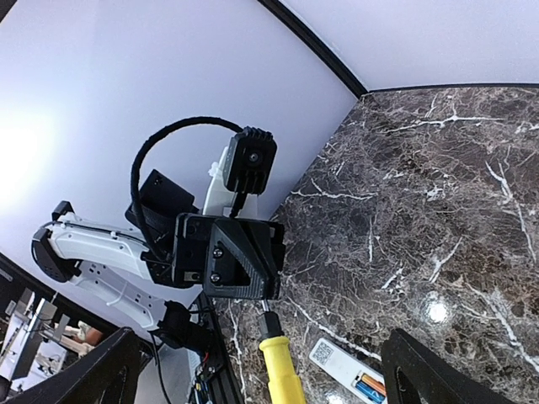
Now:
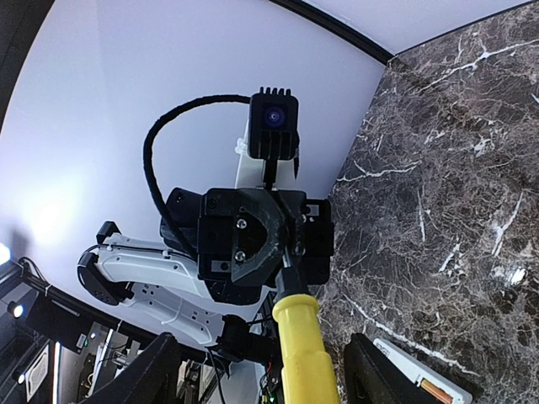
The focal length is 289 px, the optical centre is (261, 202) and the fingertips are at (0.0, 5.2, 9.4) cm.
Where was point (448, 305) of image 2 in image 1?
[387, 316]
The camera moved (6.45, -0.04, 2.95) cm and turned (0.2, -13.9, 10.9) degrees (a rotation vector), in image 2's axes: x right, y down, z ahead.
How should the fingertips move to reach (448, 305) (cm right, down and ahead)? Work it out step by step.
In image 1: (387, 316)
Lens distortion: too large to triangulate
Depth by eye ≈ 24.9 cm
Right of the camera ≈ 19.8 cm
Down from the camera ≈ 10.8 cm
From the fingertips = (right, down, depth) − fingertips = (19.8, 10.8, 24.9) − (0.0, 5.2, 9.4) = (19.8, 5.6, 15.5) cm
Between the fingers? no
